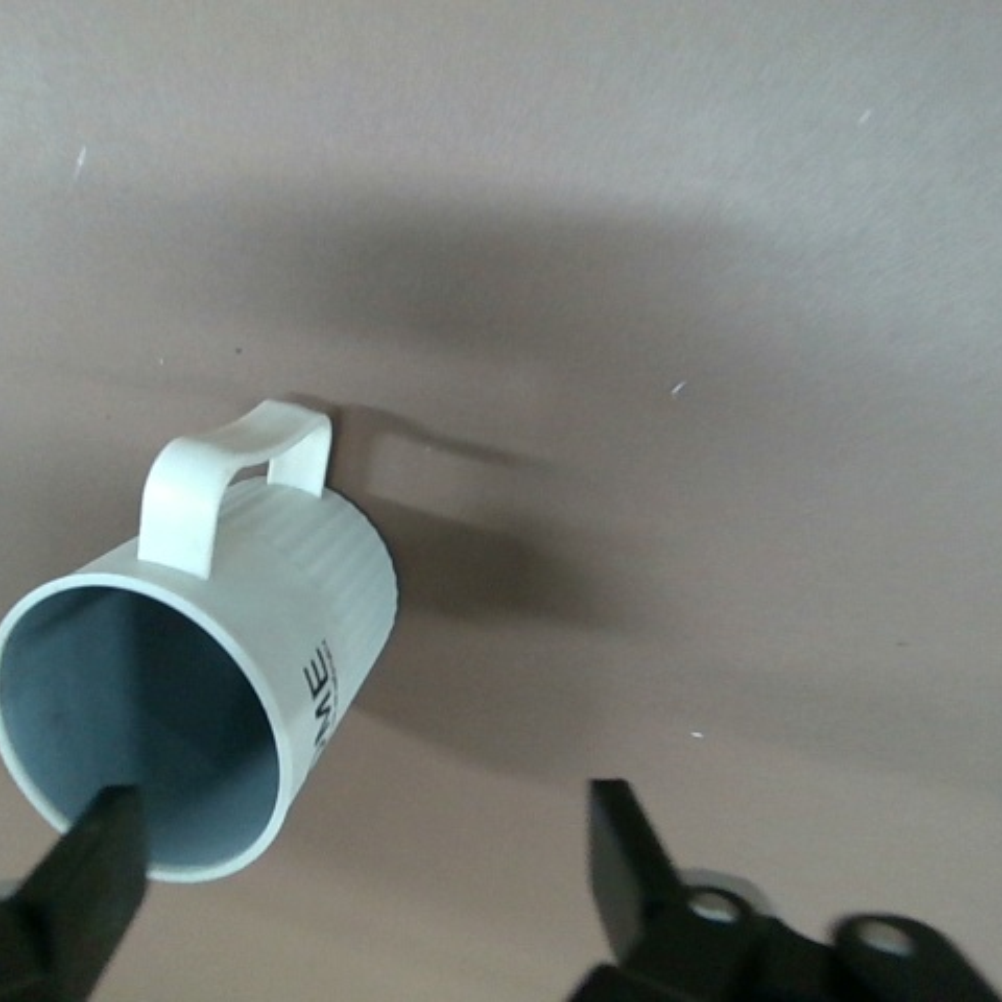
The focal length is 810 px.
The cup measures 6.9 cm across.
The cup lies at roughly 18.5 cm from the camera.
The longest visible dimension of the cup is 11.9 cm.
